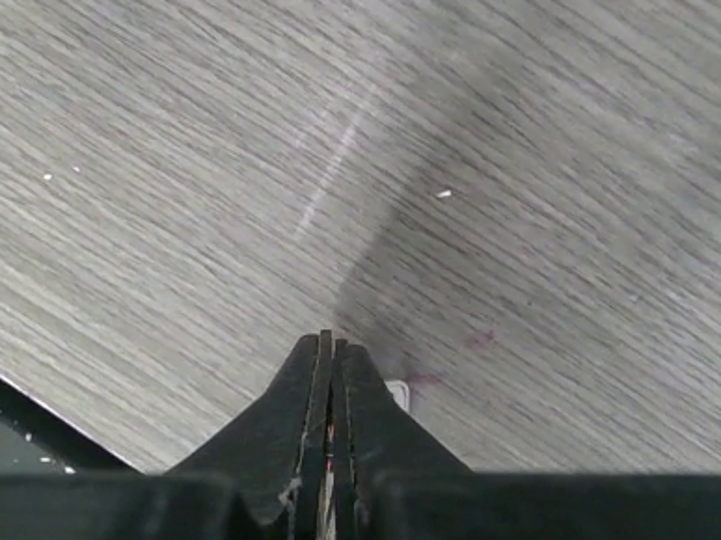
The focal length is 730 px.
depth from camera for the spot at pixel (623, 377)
Approx. 15.9 centimeters.

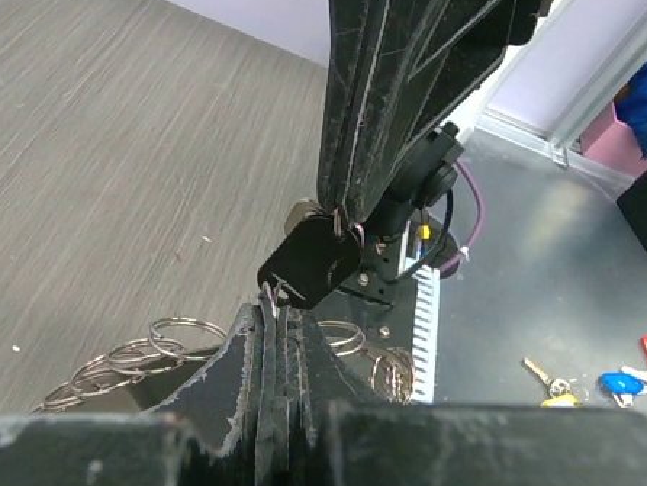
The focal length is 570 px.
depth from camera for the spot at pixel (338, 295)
Approx. 53.1 centimeters.

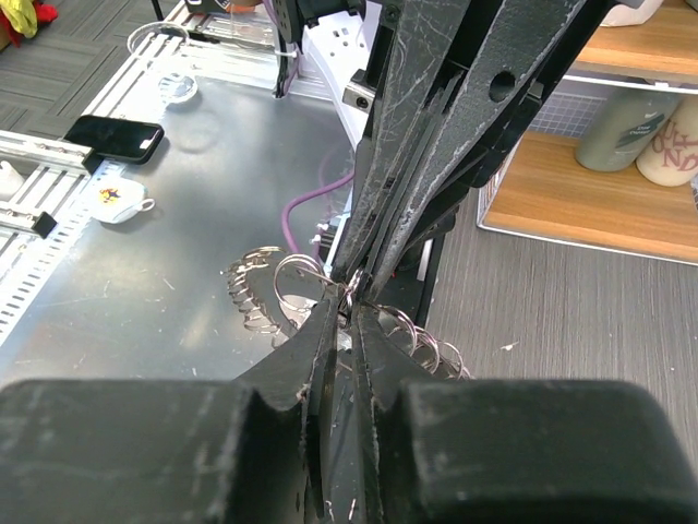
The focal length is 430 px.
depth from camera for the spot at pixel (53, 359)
Approx. 48.7 centimeters.

